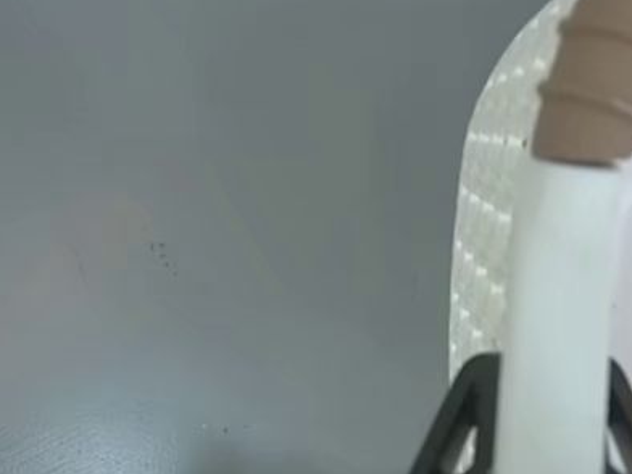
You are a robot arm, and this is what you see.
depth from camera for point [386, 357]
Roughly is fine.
about 17 inches

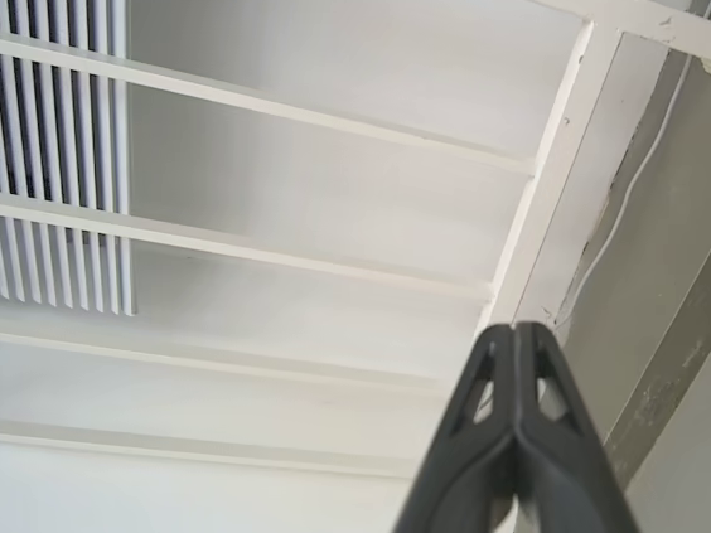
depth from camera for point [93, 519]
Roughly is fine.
about 41 inches

